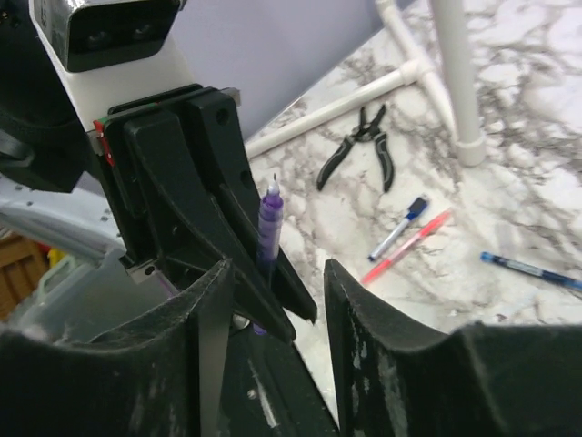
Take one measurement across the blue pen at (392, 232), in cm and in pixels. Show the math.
Real size ≈ 10.4 cm
Opposite edges: (368, 259), (425, 199)
Size in the image = √((425 - 368)² + (259 - 199)²) = 83 px
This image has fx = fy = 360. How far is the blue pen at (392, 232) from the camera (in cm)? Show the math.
Depth = focal length · real size / size in the image = 360 · 10.4 / 83 = 45.1 cm
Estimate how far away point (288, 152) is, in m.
0.636
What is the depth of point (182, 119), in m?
0.167
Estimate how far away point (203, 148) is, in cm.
17.2
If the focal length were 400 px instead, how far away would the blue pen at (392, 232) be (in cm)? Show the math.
Depth = focal length · real size / size in the image = 400 · 10.4 / 83 = 50.1 cm
